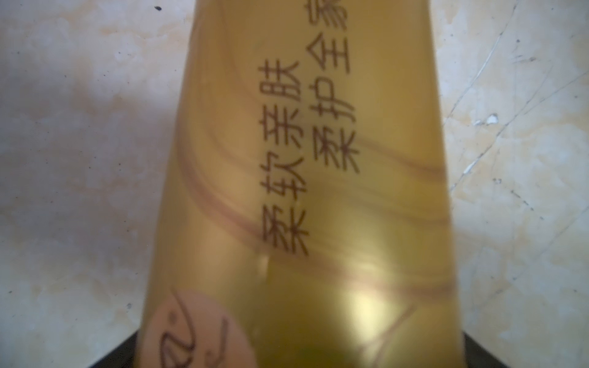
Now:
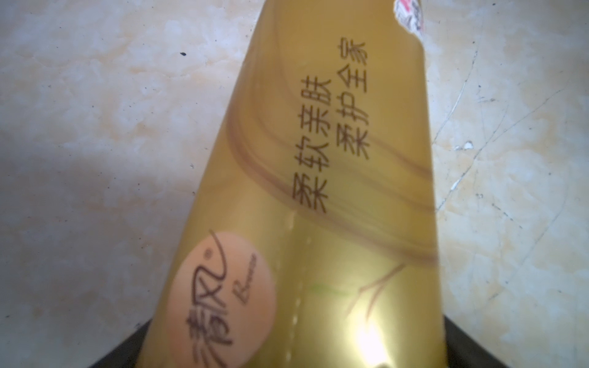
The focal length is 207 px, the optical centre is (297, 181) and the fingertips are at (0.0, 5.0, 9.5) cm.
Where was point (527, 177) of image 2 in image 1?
[560, 159]
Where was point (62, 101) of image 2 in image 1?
[33, 70]
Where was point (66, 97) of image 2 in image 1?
[36, 65]
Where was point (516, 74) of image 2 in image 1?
[569, 23]
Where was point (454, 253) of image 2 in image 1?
[459, 245]
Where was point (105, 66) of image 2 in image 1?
[73, 26]
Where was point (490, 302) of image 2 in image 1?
[492, 299]
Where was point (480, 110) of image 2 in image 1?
[514, 73]
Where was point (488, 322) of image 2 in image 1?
[487, 318]
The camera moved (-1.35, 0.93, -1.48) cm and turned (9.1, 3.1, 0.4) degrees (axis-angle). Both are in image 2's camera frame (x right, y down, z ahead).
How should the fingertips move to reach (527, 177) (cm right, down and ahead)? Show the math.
Match in image 1: (560, 159)
Lens distortion: small
With the camera's turn undone = (560, 159) rotated by (-9.1, -3.1, -0.4) degrees = (531, 191)
Shift in y = 191 − 177 = 14 px
Pixels from centre = 191 − 181 = 10 px
Depth = (focal length × move down − pixels from centre × move ahead) ÷ shift = (207 × 0.93 − 10 × (-1.48)) ÷ 14 = (192.51 − (-14.8)) ÷ 14 = 207.31 ÷ 14 = 14.8 cm
Right of the camera = (x − centre x) × depth ÷ focal length = (527 − 297) × 14.8 ÷ 207 = 16.4 cm
Down from the camera = (y − centre y) × depth ÷ focal length = (177 − 181) × 14.8 ÷ 207 = -0.3 cm
Offset = (right, down, depth) − fingertips = (16.4, -0.3, 14.8) − (0.0, 5.0, 9.5) = (16.4, -5.3, 5.3) cm
Between the fingers? no
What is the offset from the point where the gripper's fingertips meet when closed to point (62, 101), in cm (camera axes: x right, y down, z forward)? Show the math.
Match in image 1: (33, 70)
Lens distortion: small
With the camera's turn undone = (33, 70) rotated by (-9.1, -3.1, -0.4) degrees = (21, 105)
Shift in x = 21 − 62 = -41 px
Pixels from centre = 21 − 297 = -276 px
Depth = (focal length × move right − pixels from centre × move ahead) ÷ shift = (207 × (-1.35) − (-276) × (-1.48)) ÷ (-41) = (-279.45 − 408.48) ÷ (-41) = -687.93 ÷ (-41) = 16.8 cm
Right of the camera ≈ -19.2 cm
Down from the camera ≈ -6.1 cm
Offset = (right, down, depth) − fingertips = (-19.2, -6.1, 16.8) − (0.0, 5.0, 9.5) = (-19.2, -11.1, 7.3) cm
Between the fingers? no
